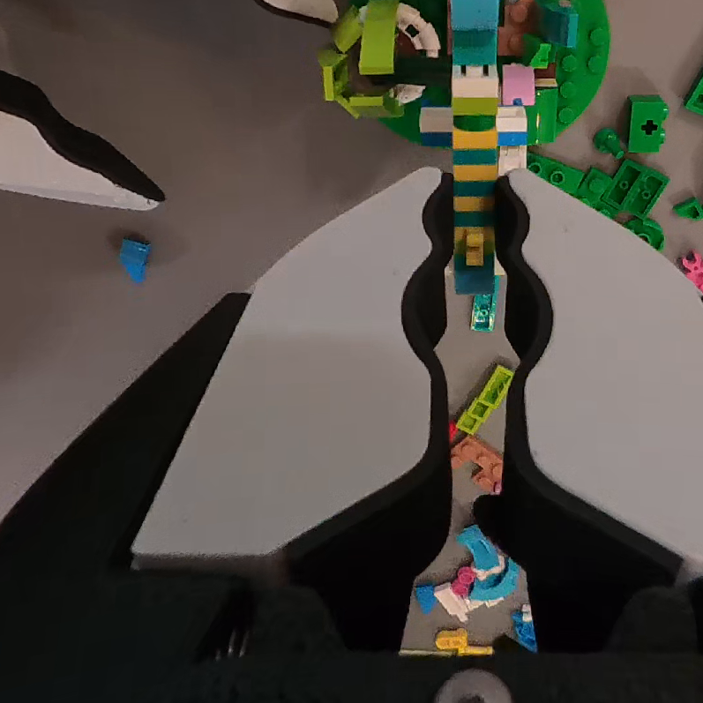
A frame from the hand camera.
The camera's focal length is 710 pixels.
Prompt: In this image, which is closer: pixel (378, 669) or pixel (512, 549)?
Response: pixel (378, 669)

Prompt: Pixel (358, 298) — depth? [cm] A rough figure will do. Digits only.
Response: 10

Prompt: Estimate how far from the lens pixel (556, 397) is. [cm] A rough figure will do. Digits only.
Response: 8

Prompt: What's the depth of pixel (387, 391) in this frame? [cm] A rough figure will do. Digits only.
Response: 8

